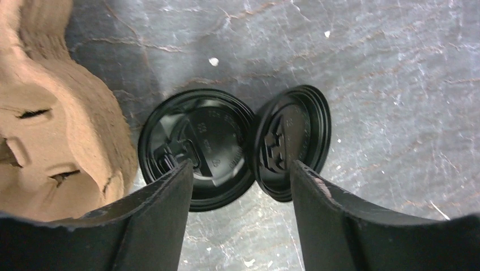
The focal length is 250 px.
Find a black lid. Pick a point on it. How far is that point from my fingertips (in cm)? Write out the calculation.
Where the fingertips would meet: pixel (240, 167), depth ≈ 14.9 cm
Black lid: pixel (197, 125), depth ≈ 18.7 cm
Forward = object depth − fingertip depth = 18.7 − 14.9 = 3.8 cm
Right of the fingertips ≈ -3.4 cm
Down from the fingertips ≈ -2.7 cm
Total distance = √(forward² + right² + down²) = √(3.8² + (-3.4)² + (-2.7)²) = 5.8 cm
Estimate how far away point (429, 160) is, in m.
0.254
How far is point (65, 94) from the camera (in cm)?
11.6
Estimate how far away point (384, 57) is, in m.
0.218
